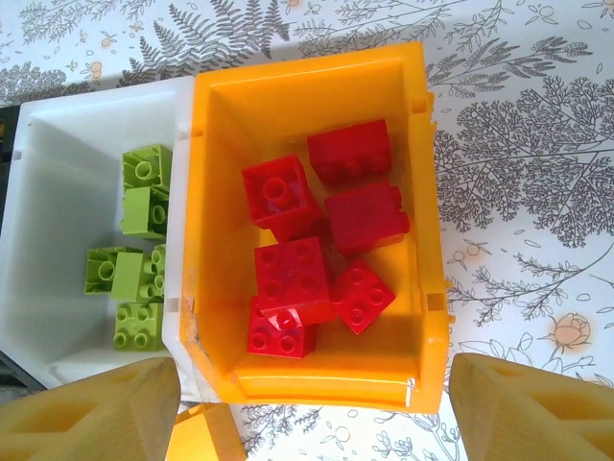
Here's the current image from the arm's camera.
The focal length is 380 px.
Which way should a wrist camera swing, left or right, to re-center its view from the orange-yellow block at pixel 205,434 to the red block at pixel 352,153? right
If the red block at pixel 352,153 were moved to the other side of the orange-yellow block at pixel 205,434, which way would it travel in the picture, left or right? left
Discarding the one that sits higher in the picture, which of the red block at pixel 352,153 or the orange-yellow block at pixel 205,434 is kept? the orange-yellow block
If a horizontal line swept up the image from its bottom edge, which would it touch first, the red lego at pixel 359,295 or the orange-yellow block at pixel 205,434? the orange-yellow block
